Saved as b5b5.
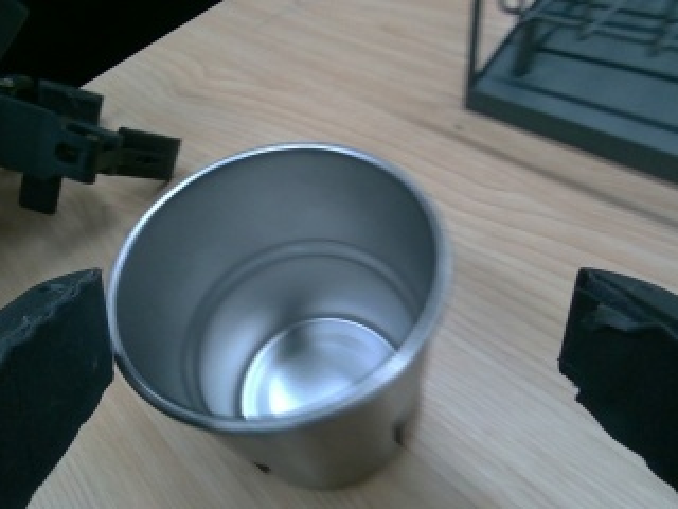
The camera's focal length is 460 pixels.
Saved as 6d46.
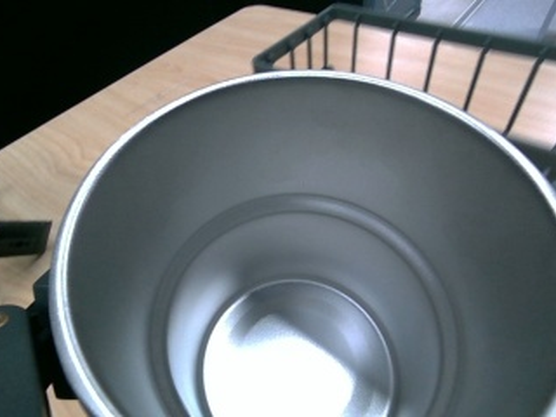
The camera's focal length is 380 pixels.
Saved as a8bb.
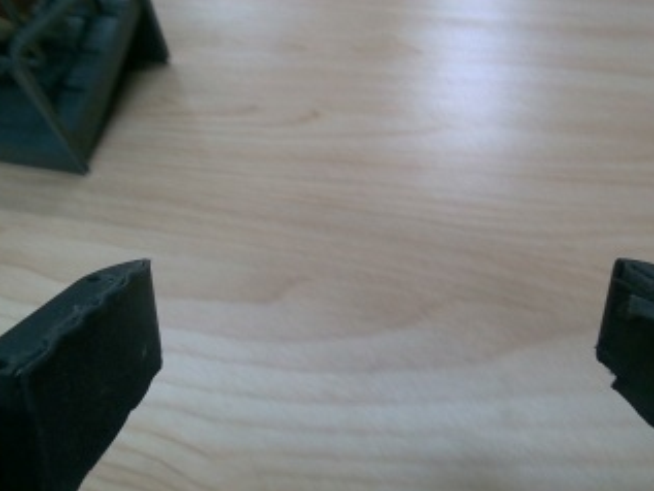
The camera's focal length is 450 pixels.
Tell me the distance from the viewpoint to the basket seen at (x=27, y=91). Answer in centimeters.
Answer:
17.9 cm.
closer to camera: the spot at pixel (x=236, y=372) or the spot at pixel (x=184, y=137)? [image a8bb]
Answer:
The spot at pixel (x=236, y=372).
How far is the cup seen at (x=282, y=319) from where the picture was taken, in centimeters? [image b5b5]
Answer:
17.3 cm.
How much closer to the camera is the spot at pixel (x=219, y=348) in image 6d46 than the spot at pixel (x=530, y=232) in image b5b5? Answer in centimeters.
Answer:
9.2 cm.
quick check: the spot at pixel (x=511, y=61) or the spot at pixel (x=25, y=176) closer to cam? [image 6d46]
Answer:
The spot at pixel (x=25, y=176).
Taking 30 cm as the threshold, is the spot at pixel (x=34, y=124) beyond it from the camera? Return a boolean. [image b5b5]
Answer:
False
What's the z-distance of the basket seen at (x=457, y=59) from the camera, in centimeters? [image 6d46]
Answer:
39.7 cm.
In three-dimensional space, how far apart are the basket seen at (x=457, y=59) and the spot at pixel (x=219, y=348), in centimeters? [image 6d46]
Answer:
40.1 cm.
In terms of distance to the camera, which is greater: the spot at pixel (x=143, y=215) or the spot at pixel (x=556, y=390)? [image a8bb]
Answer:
The spot at pixel (x=143, y=215).
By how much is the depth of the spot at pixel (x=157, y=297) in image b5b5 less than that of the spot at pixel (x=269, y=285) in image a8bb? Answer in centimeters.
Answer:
4.4 cm.
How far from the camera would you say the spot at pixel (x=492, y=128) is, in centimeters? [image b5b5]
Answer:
24.5 cm.
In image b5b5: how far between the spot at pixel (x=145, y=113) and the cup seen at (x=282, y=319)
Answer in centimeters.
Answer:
21.0 cm.
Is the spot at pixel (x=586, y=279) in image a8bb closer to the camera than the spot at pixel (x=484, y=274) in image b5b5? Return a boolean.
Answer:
True
